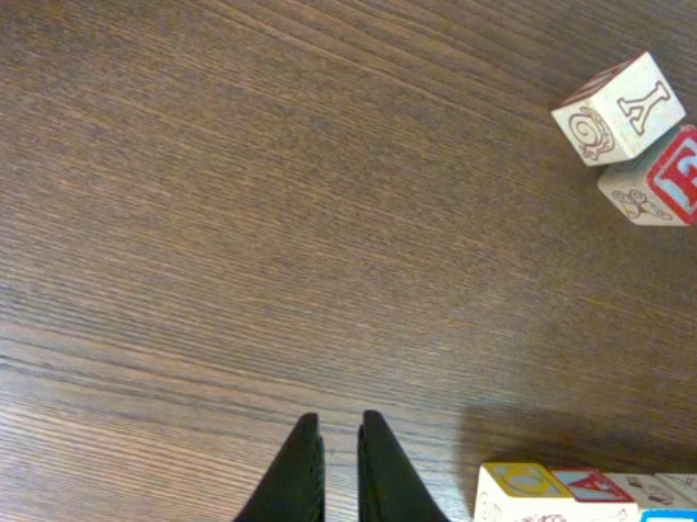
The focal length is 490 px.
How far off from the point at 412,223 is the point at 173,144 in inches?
4.13

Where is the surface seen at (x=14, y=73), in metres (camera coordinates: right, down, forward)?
(-0.130, -0.073, 0.188)

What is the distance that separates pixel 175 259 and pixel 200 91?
69 mm

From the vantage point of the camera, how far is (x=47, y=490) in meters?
0.203

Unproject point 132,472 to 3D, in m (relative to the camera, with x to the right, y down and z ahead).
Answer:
(-0.092, 0.091, 0.208)

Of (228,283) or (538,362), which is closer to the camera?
(228,283)

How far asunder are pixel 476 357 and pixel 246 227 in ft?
0.388

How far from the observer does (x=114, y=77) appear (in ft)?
0.636

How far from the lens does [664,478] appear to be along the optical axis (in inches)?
9.42

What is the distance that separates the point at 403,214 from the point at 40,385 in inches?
6.59

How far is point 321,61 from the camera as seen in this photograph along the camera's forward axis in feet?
0.671

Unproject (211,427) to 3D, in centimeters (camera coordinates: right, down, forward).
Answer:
(-5.9, 7.2, 21.1)

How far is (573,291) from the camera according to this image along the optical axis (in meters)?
0.228

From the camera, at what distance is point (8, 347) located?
196 millimetres

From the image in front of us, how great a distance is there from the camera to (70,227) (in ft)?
0.643

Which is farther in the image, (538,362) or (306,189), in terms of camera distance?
(538,362)

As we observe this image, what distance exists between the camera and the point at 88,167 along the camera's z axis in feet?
0.640

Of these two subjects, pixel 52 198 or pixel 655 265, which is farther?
pixel 655 265

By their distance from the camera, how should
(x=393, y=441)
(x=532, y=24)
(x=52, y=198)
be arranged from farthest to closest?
(x=532, y=24)
(x=52, y=198)
(x=393, y=441)

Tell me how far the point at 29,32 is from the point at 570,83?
225 mm

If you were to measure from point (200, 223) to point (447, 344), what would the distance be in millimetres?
120

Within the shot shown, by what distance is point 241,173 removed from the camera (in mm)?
204

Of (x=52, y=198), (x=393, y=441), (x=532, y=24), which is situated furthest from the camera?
(x=532, y=24)
